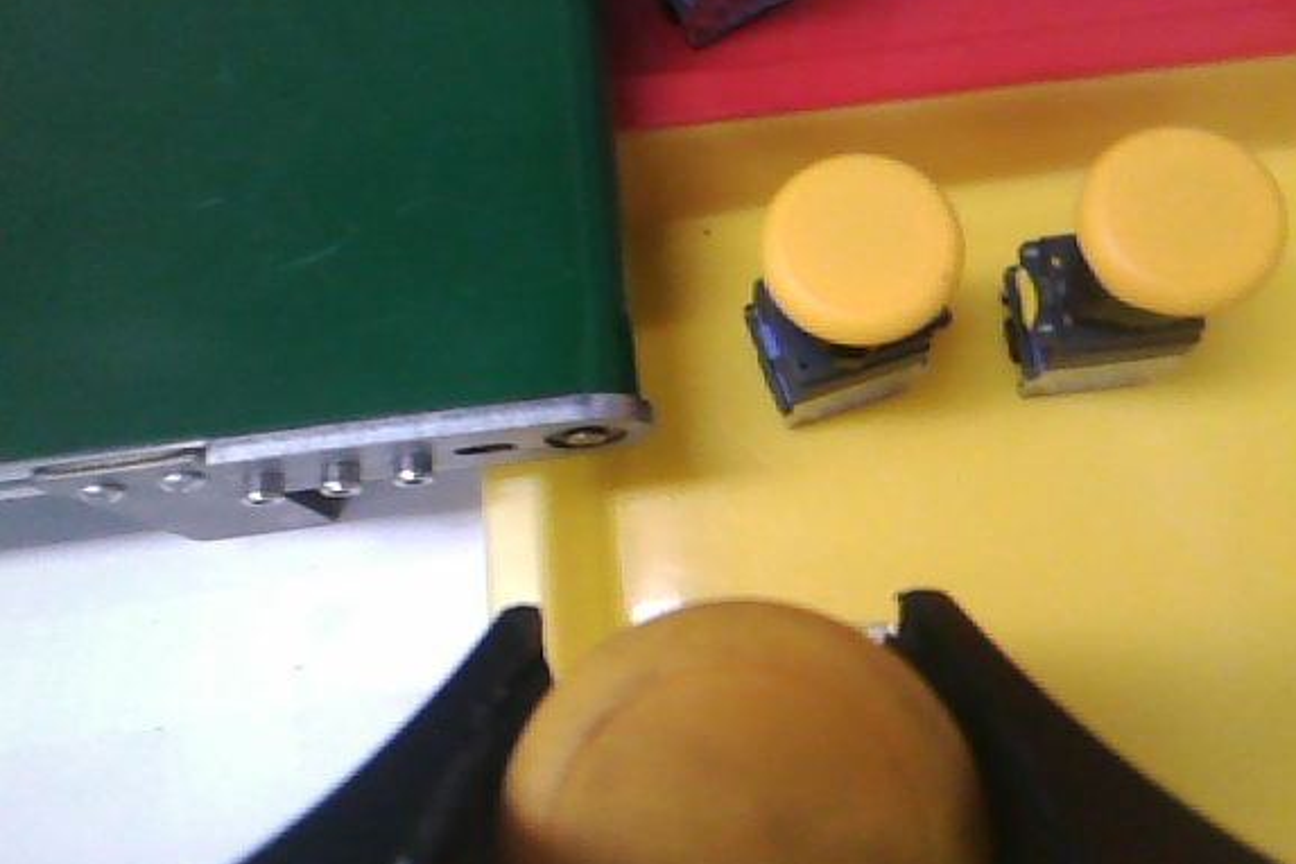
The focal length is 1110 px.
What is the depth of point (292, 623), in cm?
26.8
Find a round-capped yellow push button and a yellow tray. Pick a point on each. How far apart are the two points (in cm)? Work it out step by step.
Round-capped yellow push button: at (745, 776), depth ≈ 9.4 cm
Yellow tray: at (1202, 550), depth ≈ 26.4 cm
Difference across the image ≈ 11.3 cm
Depth difference = 26.4 − 9.4 = 17.0 cm
Total distance = √(difference across the image² + depth difference²) = √(11.3² + 17.0²) = 20.4 cm
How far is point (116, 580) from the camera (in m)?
0.272
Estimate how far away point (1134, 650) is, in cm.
25.8
